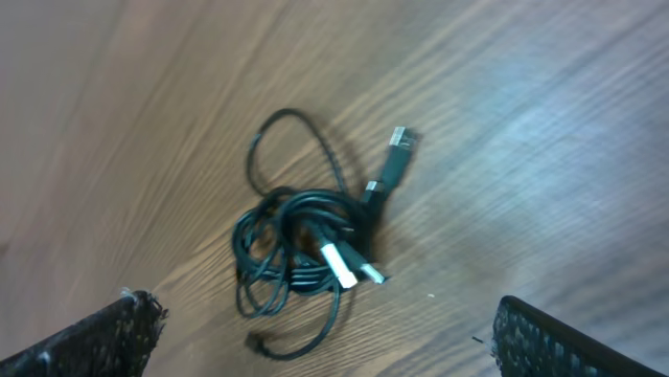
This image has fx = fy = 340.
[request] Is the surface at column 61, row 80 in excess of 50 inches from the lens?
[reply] No
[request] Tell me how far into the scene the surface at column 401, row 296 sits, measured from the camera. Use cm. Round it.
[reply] About 23 centimetres
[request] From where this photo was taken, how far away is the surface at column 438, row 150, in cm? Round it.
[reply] About 21 centimetres
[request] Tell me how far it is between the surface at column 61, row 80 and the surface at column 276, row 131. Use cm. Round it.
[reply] About 46 centimetres
